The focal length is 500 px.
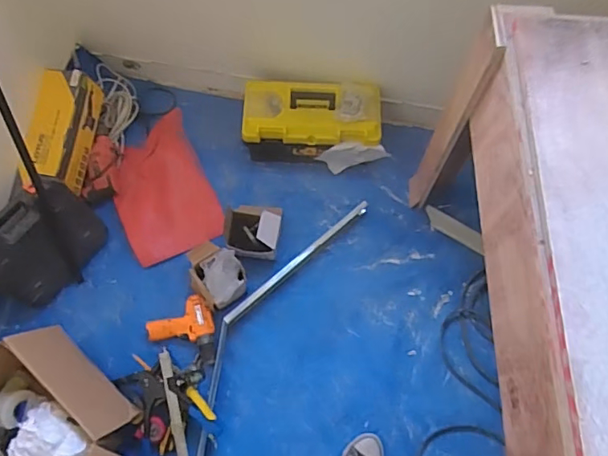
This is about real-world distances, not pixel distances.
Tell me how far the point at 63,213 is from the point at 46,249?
98 mm

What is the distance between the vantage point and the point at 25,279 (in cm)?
125.8

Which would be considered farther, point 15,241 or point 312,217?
point 312,217

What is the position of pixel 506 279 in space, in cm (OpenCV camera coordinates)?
(35.1, 9.0, 86.6)

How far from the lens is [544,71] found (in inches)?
33.08

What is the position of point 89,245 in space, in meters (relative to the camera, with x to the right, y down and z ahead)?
(-0.584, 0.047, 1.379)

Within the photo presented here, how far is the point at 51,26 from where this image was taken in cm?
138.1

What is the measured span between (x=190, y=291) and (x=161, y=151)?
448 mm

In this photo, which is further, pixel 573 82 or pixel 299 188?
pixel 299 188

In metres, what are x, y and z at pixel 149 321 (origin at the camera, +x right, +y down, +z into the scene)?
(-0.406, 0.246, 1.330)

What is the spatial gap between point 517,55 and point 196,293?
951 millimetres

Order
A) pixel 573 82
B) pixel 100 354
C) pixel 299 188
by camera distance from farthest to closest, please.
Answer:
1. pixel 299 188
2. pixel 100 354
3. pixel 573 82

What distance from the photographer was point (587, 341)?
68.2cm

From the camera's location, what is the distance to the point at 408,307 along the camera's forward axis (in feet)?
4.586

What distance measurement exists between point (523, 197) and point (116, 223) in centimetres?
109.5

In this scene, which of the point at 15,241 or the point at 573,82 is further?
the point at 15,241

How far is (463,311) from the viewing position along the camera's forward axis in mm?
1402

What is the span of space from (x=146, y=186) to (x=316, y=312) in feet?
2.029

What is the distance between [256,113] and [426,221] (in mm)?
588

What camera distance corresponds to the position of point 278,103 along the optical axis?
1415 millimetres

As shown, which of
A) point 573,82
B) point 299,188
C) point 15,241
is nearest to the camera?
point 573,82

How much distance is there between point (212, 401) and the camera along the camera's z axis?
50.57 inches

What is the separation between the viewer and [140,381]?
4.249 ft
